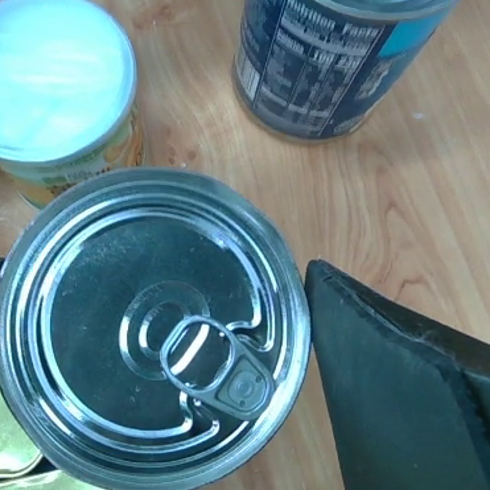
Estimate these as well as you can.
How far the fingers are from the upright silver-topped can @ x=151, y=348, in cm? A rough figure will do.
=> 3 centimeters in a straight line.
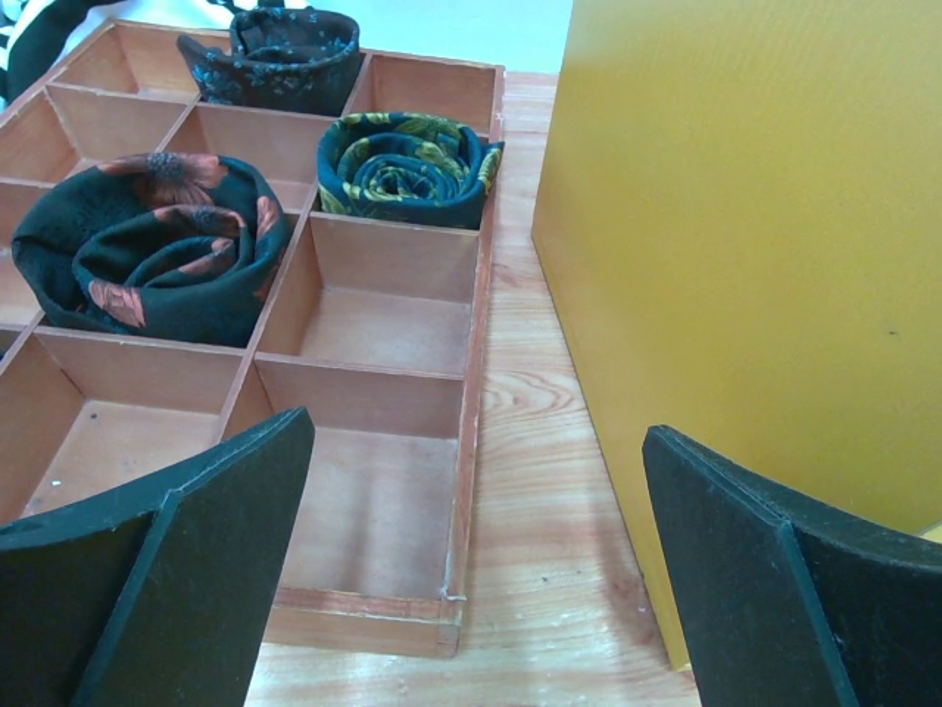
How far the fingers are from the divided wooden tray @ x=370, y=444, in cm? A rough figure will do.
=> 11 centimeters in a straight line.
